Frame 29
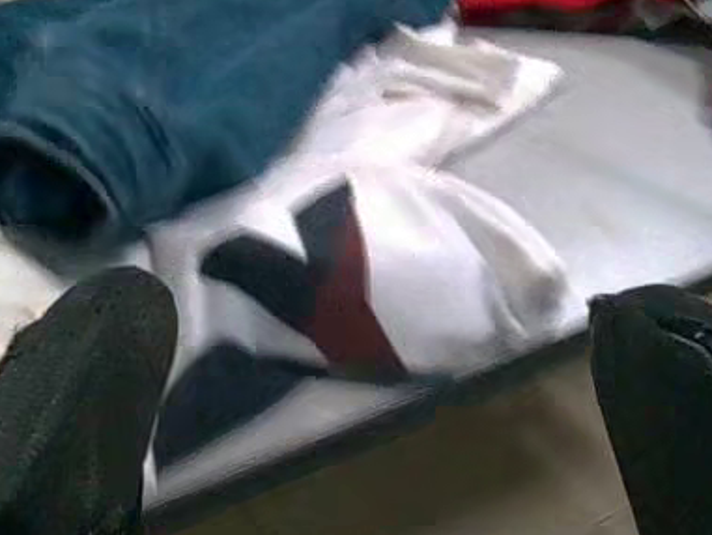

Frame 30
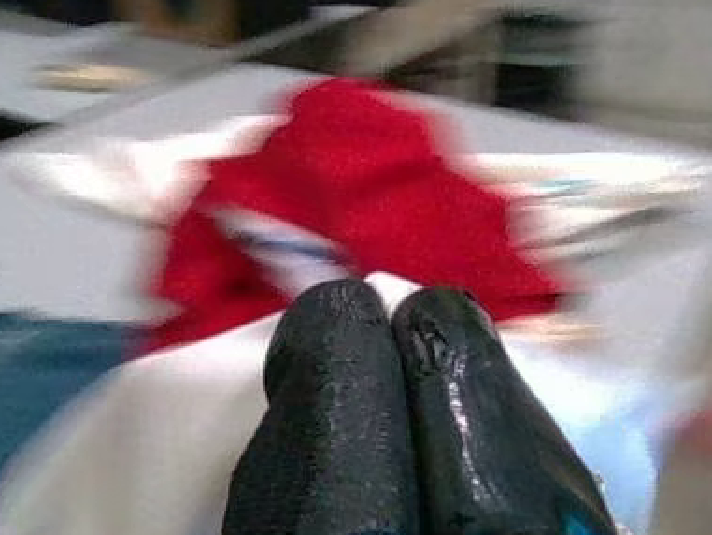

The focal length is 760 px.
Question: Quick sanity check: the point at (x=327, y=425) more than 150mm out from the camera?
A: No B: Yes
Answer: A: No

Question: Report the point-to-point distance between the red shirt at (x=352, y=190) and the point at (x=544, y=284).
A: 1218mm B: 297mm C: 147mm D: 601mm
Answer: C: 147mm

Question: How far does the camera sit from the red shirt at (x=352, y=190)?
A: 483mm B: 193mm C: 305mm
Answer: A: 483mm

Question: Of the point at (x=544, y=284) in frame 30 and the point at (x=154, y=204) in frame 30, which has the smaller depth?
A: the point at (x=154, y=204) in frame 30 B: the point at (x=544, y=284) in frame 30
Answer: B: the point at (x=544, y=284) in frame 30

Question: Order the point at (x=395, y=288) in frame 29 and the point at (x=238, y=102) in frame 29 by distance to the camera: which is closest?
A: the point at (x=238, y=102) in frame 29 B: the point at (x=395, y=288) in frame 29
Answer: B: the point at (x=395, y=288) in frame 29

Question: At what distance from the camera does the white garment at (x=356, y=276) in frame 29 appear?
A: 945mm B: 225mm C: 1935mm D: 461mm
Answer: B: 225mm

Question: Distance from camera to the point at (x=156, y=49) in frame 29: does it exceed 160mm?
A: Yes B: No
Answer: A: Yes

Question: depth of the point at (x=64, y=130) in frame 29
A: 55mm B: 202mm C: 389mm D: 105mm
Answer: B: 202mm

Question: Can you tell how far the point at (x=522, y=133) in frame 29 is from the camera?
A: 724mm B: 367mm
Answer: B: 367mm

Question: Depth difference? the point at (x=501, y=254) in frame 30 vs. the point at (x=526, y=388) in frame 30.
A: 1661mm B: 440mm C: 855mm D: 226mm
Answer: B: 440mm

